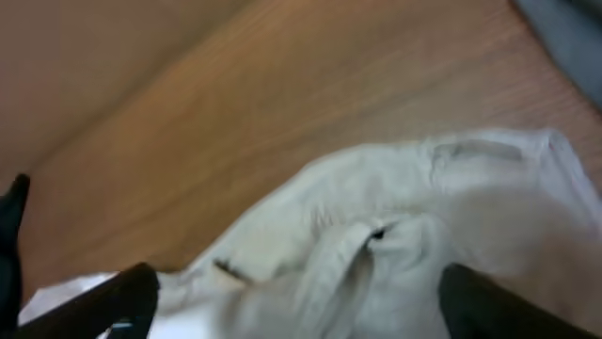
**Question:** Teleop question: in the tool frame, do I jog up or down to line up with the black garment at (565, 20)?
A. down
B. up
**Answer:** B

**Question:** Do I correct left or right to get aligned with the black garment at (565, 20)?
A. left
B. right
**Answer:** B

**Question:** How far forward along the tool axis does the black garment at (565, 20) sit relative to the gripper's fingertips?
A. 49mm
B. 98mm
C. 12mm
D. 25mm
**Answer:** B

